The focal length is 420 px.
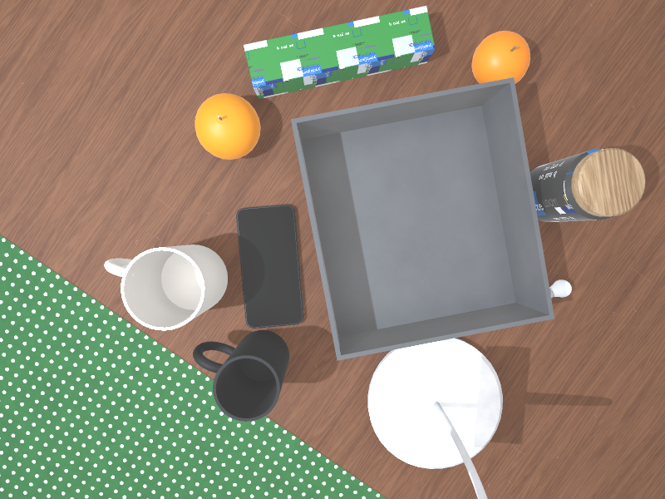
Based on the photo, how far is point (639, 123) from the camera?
513 millimetres

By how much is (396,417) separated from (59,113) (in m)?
0.541

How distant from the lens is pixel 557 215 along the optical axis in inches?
18.00

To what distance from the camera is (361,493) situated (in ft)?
4.606

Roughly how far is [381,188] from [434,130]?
94 millimetres

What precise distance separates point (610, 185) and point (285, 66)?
349 mm

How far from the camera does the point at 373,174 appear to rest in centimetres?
50.7

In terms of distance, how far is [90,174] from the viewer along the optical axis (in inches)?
19.86

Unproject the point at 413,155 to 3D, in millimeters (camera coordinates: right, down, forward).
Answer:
(97, -113, 507)

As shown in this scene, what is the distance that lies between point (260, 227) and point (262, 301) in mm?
89

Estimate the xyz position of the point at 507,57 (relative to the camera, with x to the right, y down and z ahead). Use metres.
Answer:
(0.187, -0.205, 0.451)

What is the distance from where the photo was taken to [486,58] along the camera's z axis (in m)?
0.459

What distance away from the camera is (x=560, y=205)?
433 millimetres

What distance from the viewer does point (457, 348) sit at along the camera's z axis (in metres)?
0.502

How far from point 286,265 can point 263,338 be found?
0.089 metres

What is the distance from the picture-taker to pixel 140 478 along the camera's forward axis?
1.390 m

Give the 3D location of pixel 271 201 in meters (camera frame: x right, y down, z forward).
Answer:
(-0.074, -0.058, 0.509)

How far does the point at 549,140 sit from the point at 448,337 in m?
0.276
